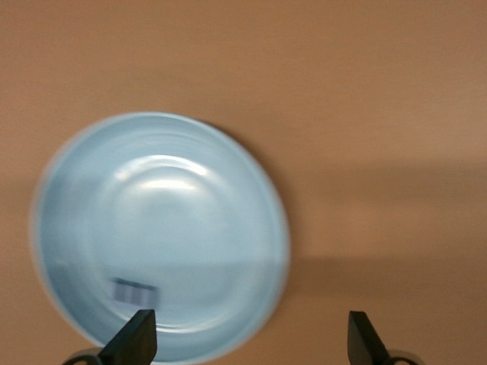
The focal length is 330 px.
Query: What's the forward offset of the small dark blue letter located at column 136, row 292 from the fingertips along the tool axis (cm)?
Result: 10.7 cm
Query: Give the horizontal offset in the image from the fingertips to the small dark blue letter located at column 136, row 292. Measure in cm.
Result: Left 10.4 cm
